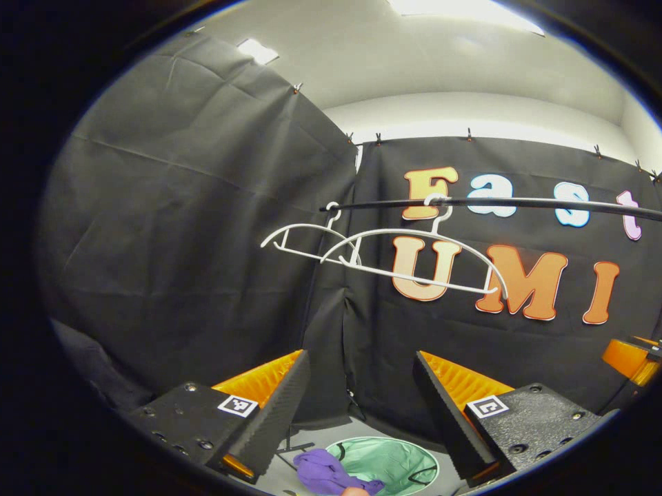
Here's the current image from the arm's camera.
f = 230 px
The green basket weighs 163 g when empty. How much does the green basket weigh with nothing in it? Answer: 163 g
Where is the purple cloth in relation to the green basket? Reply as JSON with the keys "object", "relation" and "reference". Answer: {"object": "purple cloth", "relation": "in", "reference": "green basket"}
Is the spot at (416, 293) farther from the camera than the black rail at (510, 202)? (Y/N) Answer: Y.
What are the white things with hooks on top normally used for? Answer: They are normally used for hanging up clothes.
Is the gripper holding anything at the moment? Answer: No, its jaws are open with nothing between them.
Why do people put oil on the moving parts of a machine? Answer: Oil reduces friction, so the parts move smoothly and wear out more slowly.
which of the spot at (378, 124) and the spot at (454, 116) does the camera see from farther away Answer: The spot at (378, 124).
